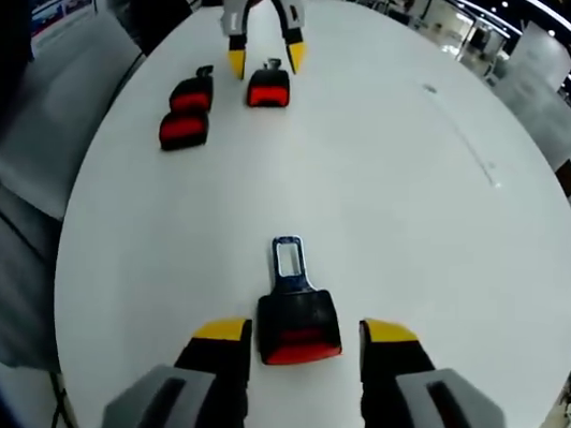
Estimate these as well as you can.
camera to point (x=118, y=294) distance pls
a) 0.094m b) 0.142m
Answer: b
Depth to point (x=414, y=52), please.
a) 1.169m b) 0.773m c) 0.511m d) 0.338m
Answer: c
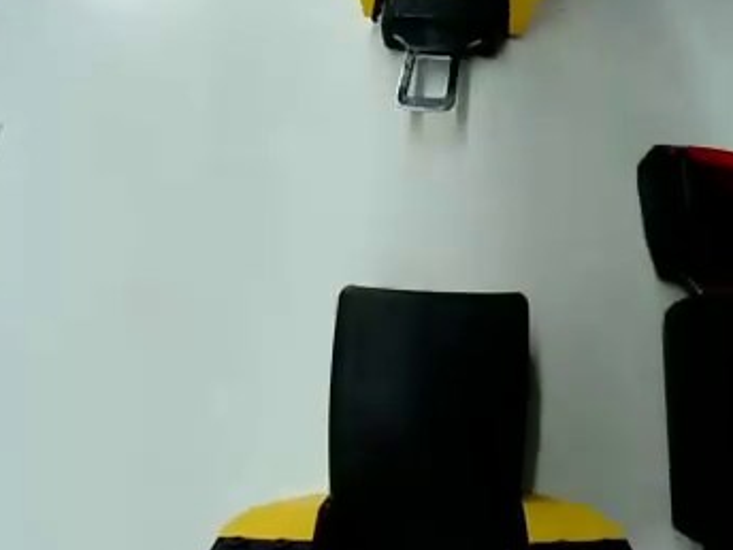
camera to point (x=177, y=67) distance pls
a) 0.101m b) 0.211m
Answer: b
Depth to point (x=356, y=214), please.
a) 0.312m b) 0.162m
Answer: b
